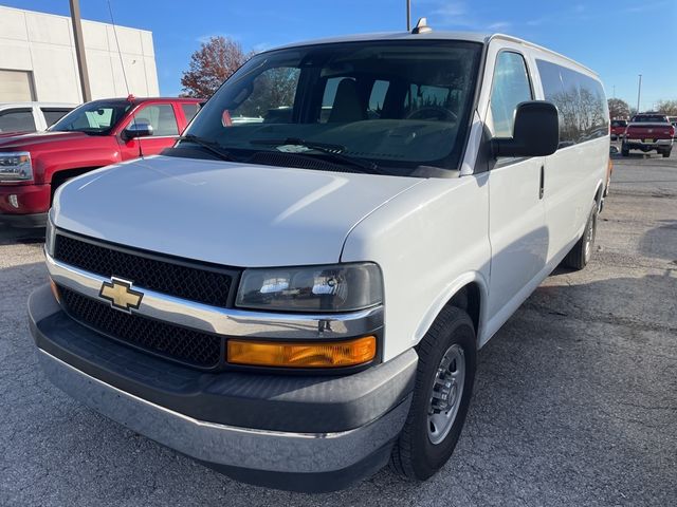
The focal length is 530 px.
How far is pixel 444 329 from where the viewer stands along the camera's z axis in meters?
2.27

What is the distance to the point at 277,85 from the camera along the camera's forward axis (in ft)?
11.3

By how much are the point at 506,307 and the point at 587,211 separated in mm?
2736

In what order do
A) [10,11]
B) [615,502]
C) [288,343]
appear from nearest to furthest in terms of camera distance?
[288,343], [615,502], [10,11]

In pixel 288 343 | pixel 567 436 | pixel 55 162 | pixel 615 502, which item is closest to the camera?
pixel 288 343

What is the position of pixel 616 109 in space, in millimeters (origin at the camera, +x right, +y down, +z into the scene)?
(36386, -18921, 69438)

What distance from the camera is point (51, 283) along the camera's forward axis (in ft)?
8.77

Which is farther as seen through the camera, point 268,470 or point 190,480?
point 190,480

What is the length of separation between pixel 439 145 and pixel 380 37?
3.46ft

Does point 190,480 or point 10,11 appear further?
point 10,11

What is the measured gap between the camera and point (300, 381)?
1.81 meters

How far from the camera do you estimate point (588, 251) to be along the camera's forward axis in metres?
6.12

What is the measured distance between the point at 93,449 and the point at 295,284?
1.66 meters

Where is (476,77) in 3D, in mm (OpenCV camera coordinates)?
(710, -906, 2725)

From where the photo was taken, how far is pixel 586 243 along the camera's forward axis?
5824 millimetres

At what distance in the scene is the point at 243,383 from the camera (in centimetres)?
183

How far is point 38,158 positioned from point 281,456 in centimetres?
579

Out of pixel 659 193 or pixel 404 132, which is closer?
pixel 404 132

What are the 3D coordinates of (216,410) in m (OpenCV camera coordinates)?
(-0.42, 0.54, 1.81)

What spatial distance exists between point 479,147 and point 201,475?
2.05 meters

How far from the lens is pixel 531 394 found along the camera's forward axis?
3.28m

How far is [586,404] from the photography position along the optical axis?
3180mm

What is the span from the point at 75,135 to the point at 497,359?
5863mm
